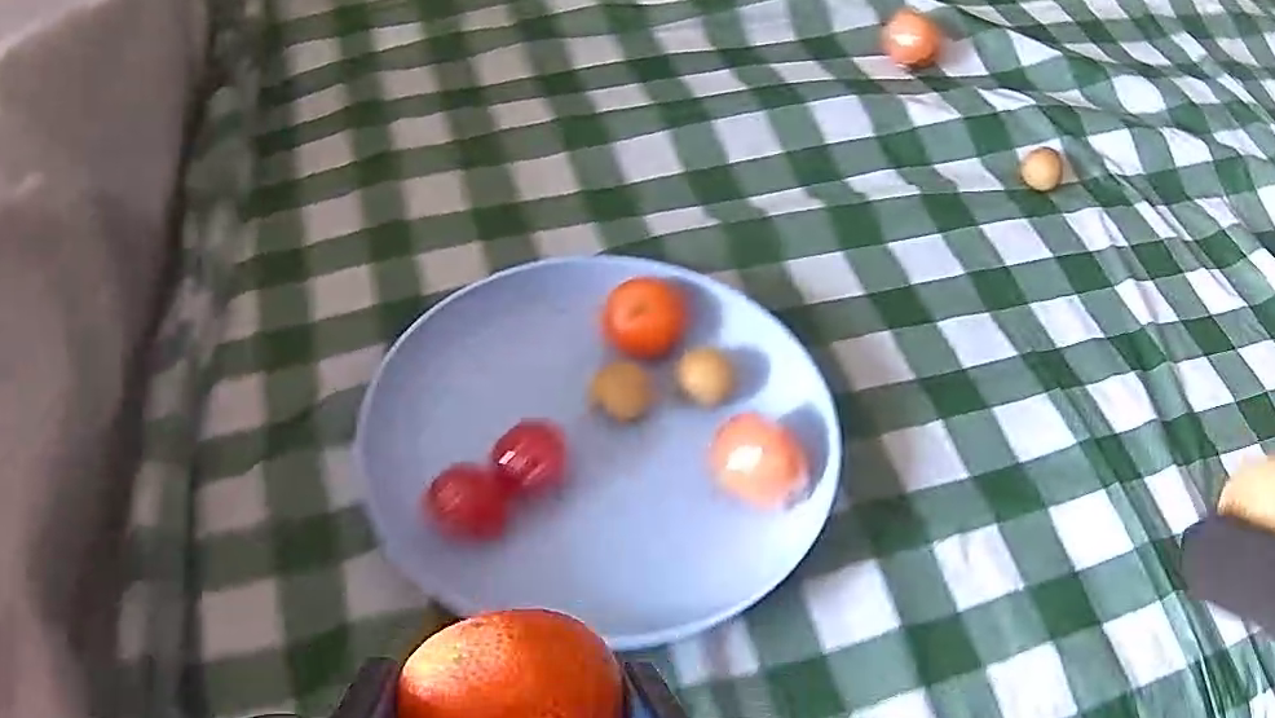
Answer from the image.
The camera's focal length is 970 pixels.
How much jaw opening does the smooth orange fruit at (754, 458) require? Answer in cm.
4.1 centimetres.
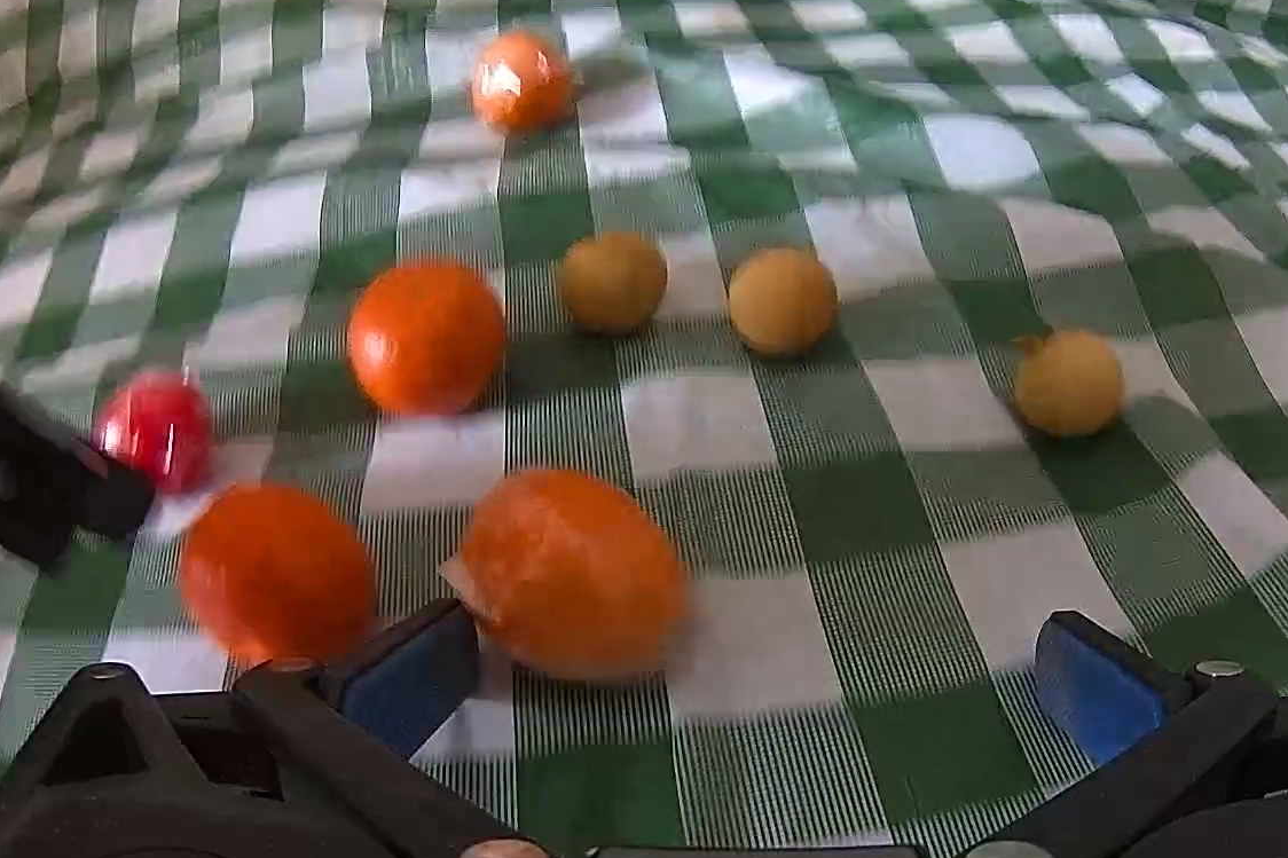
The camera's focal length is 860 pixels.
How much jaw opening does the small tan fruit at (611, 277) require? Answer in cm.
2.7 centimetres.
